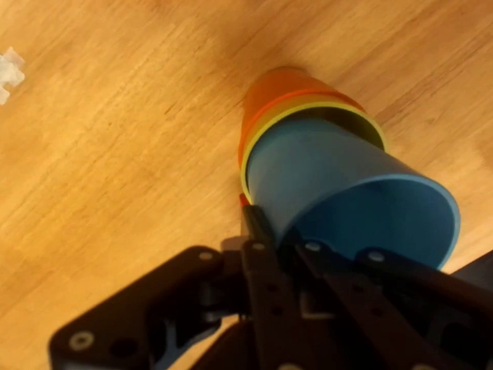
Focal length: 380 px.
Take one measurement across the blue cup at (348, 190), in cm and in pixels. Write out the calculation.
Actual size: about 8.9 cm
Edge pixels: (247, 173), (458, 210)
Apparent size = sqrt((458 - 247)^2 + (210 - 173)^2) = 214 px
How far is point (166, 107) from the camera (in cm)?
28.9
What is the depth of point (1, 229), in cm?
33.6
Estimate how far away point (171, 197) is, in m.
0.33
